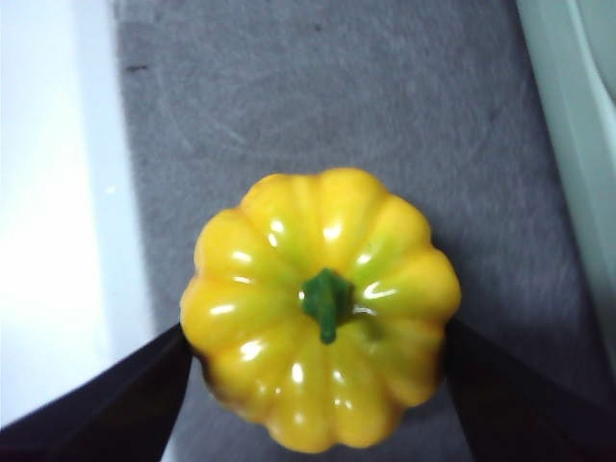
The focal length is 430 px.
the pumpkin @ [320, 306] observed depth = 4 inches.
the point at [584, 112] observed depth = 5 inches.
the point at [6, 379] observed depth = 6 inches.
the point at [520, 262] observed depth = 6 inches.
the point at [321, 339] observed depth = 4 inches.
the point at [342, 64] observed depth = 7 inches.
